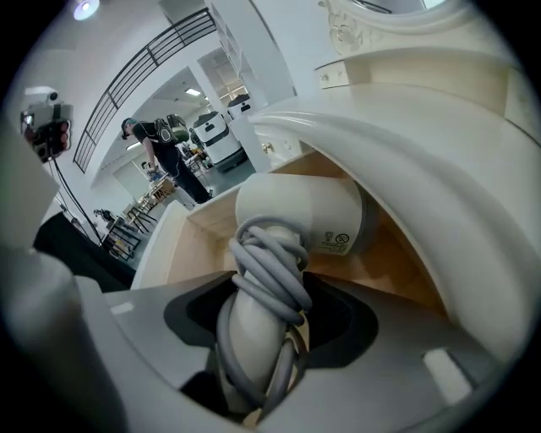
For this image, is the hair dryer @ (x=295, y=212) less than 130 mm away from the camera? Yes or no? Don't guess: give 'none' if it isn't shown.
Yes.
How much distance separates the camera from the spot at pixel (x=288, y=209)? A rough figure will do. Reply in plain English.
In this image, the depth of the spot at pixel (x=288, y=209) is roughly 94 mm.
